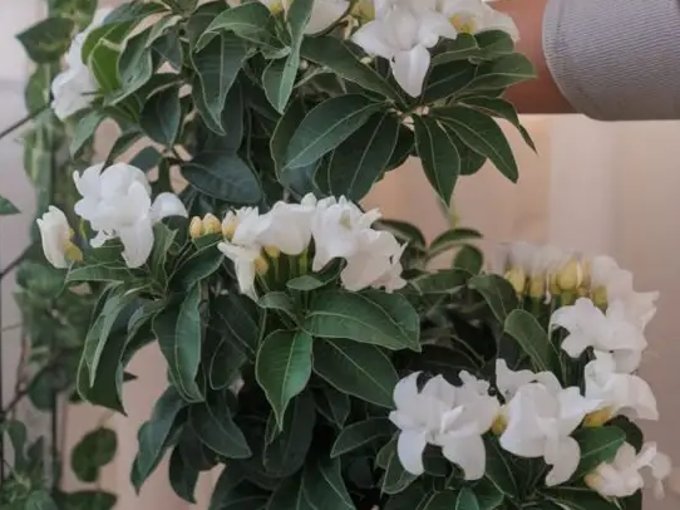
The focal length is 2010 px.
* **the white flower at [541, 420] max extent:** 8 centimeters.
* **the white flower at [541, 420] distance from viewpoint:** 125 centimeters.
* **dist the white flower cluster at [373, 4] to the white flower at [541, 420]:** 28 centimeters.
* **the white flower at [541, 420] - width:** 6 centimeters.
